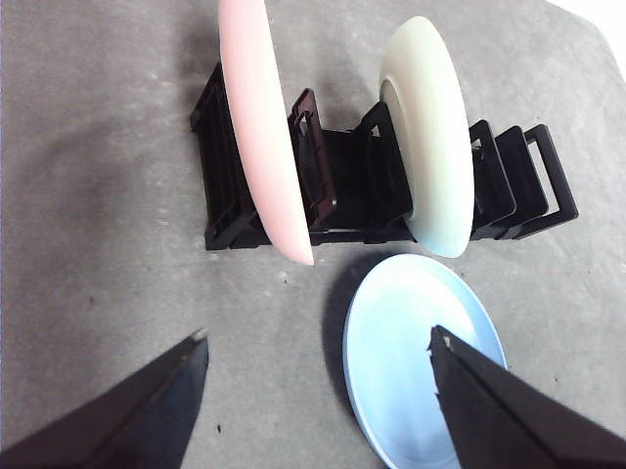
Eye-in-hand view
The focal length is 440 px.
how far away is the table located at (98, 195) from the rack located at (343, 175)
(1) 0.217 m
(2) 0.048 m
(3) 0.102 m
(1)
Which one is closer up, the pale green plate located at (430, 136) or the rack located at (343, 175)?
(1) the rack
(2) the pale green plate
(2)
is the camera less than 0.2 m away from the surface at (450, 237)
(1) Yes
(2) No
(2)
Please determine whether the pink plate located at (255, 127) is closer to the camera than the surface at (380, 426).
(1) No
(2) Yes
(2)
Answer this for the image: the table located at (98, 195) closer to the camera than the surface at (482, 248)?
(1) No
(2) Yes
(2)
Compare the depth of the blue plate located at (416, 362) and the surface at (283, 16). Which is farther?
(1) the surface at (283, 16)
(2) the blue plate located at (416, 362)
(1)
